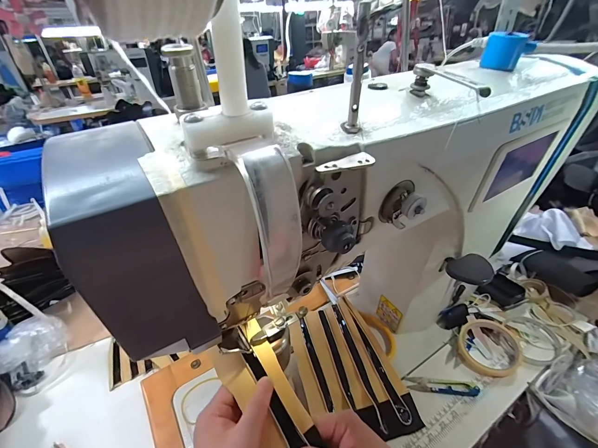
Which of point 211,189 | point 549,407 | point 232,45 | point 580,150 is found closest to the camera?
point 232,45

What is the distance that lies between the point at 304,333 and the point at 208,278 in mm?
373

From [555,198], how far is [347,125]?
2.664 ft

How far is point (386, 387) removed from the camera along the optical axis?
44.4 cm

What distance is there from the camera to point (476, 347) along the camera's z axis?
49.8 cm

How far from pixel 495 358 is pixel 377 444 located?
318 millimetres

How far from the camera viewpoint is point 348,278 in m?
0.627

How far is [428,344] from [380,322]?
0.102m

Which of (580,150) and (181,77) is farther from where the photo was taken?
(580,150)

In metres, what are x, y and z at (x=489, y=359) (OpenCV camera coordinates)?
(0.313, 0.223, 0.484)

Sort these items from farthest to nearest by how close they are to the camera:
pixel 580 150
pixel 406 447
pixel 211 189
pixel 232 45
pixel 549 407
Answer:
1. pixel 580 150
2. pixel 549 407
3. pixel 406 447
4. pixel 211 189
5. pixel 232 45

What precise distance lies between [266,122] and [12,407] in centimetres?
62.7

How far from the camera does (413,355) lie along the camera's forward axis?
1.778ft

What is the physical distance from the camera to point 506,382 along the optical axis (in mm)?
453

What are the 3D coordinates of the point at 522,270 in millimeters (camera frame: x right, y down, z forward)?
(471, 98, 621)

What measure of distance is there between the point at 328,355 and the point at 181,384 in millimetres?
237

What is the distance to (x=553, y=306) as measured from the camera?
0.541 metres

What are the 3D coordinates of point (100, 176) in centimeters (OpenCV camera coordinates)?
(-9.8, -2.3, 14.5)

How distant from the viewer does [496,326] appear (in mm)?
503

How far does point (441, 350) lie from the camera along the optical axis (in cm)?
50.6

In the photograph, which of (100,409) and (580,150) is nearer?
(100,409)

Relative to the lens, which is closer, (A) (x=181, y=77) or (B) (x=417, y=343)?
(A) (x=181, y=77)

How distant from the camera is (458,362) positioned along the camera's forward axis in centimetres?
48.2
